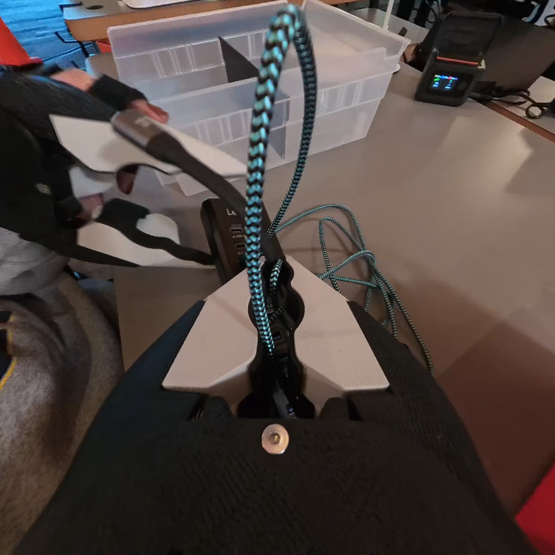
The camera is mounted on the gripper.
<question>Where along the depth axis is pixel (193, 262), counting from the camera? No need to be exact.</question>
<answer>18 cm</answer>
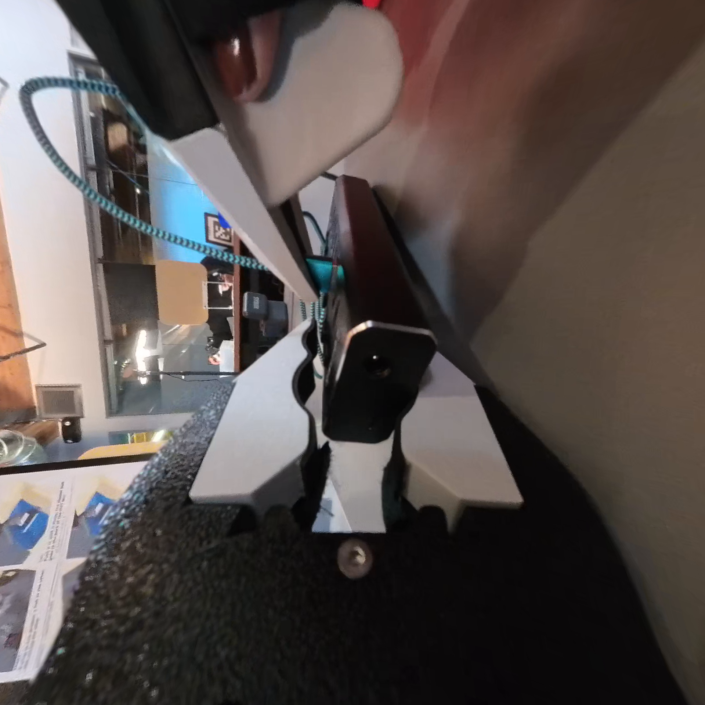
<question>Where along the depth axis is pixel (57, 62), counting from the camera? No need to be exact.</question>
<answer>275 cm</answer>
